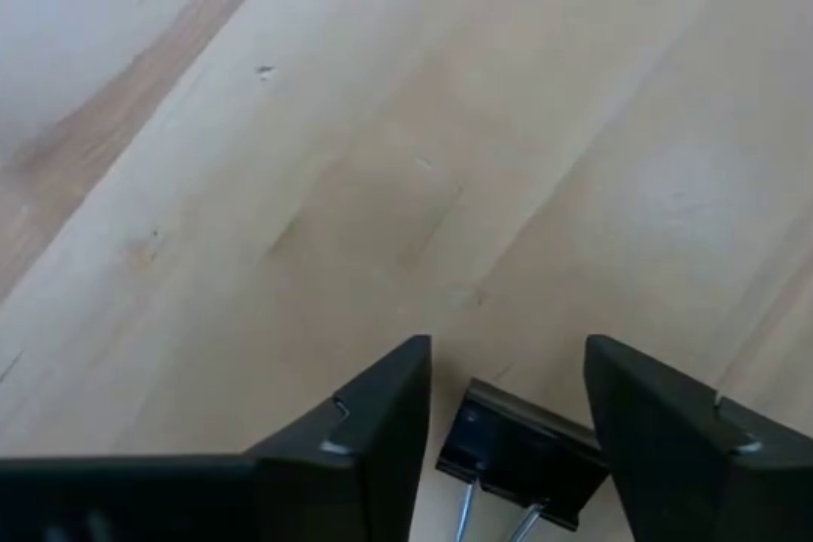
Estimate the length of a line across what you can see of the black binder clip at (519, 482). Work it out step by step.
Physical span ≈ 3.3 cm
Opposite edges: (443, 449), (580, 509)
Span in pixels = sqrt((580 - 443)^2 + (509 - 449)^2) = 150 px
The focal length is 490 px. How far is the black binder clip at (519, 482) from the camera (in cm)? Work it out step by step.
Distance = focal length * physical span / span in pixels = 490 * 3.3 / 150 = 10.8 cm
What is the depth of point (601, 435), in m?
0.096
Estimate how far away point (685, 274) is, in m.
0.110
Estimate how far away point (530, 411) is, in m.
0.109
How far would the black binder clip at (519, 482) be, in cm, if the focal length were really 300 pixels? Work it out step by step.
Distance = focal length * physical span / span in pixels = 300 * 3.3 / 150 = 6.6 cm
